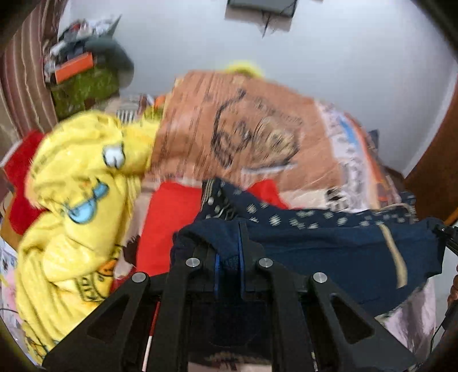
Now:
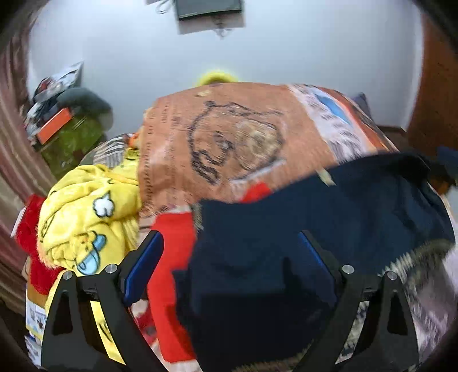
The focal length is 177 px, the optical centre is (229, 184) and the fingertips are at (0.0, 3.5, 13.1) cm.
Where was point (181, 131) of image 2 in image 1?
[210, 108]
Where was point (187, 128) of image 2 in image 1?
[217, 107]
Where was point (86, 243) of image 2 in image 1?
[85, 188]
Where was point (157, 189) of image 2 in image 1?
[170, 155]
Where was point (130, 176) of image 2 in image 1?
[146, 136]
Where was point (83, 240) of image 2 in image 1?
[81, 185]
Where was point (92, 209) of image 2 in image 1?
[101, 156]
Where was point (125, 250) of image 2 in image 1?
[124, 206]
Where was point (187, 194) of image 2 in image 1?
[198, 169]
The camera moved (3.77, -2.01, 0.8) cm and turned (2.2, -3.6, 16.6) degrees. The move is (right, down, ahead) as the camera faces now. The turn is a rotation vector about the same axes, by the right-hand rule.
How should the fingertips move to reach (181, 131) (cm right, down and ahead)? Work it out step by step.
In image 1: (210, 108)
Lens distortion: small
Without the rotation = (210, 108) rotated by (-2.2, 3.6, -16.6) degrees = (202, 123)
Disparity in x = 202 − 181 = 21 px
Pixels from centre = 202 − 229 = -27 px
Depth = (focal length × move right − pixels from centre × move ahead) / disparity = (177 × 3.77 − (-27) × 0.8) / 21 = (667.29 − (-21.6)) / 21 = 688.89 / 21 = 32.8 cm
Right of the camera ≈ -9.6 cm
Down from the camera ≈ -10.5 cm
Offset = (right, down, depth) − fingertips = (-9.6, -10.5, 32.8) − (0.0, 3.5, 13.1) = (-9.6, -14.0, 19.7) cm
Would closing now pinch that exact spot? no
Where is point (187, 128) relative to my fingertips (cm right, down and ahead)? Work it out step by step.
In image 1: (217, 107)
Lens distortion: small
Without the rotation = (217, 107) rotated by (-2.2, 3.6, -16.6) degrees = (208, 120)
Disparity in x = 208 − 187 = 21 px
Pixels from centre = 208 − 229 = -21 px
Depth = (focal length × move right − pixels from centre × move ahead) / disparity = (177 × 3.77 − (-21) × 0.8) / 21 = (667.29 − (-16.8)) / 21 = 684.09 / 21 = 32.6 cm
Right of the camera ≈ -8.2 cm
Down from the camera ≈ -11.0 cm
Offset = (right, down, depth) − fingertips = (-8.2, -11.0, 32.6) − (0.0, 3.5, 13.1) = (-8.2, -14.5, 19.5) cm
Would closing now pinch that exact spot? no
